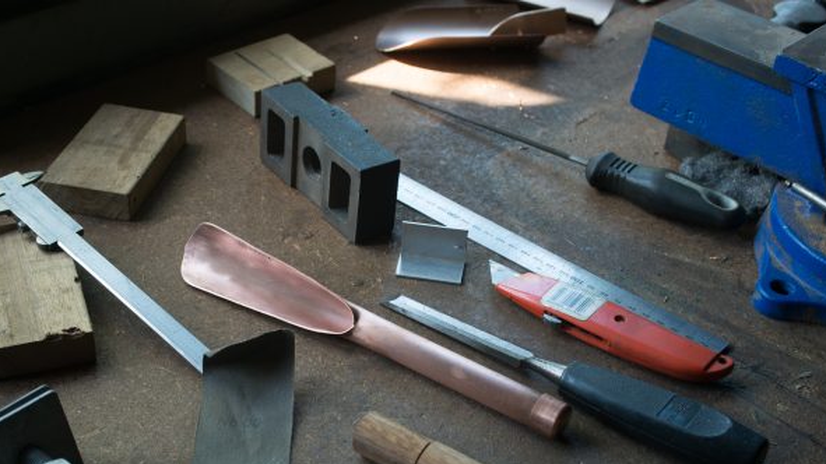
Query: What's the z-distance of the metal scrap piece at (468, 28) from the camera in mm? Return JSON.
Result: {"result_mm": 1119}
Query: Work out how far the steel ruler is from the camera's viewpoint. I need it in mm. Return JSON.
Result: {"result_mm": 900}
Query: If I'm looking through this camera, how far away is the orange utility knife in mm? Return JSON.
Result: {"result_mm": 826}
